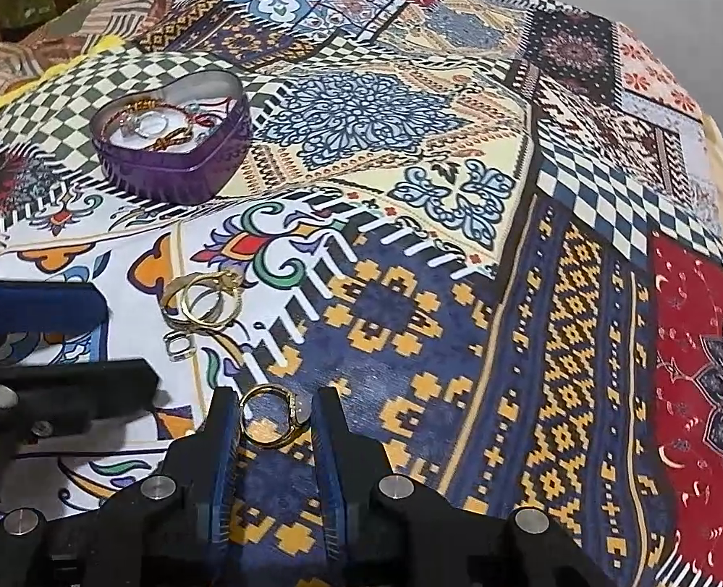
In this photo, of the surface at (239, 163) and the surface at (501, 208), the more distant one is the surface at (239, 163).
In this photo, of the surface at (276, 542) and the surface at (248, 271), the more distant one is the surface at (248, 271).
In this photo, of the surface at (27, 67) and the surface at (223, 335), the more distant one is the surface at (27, 67).
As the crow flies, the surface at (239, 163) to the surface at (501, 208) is 150 mm.
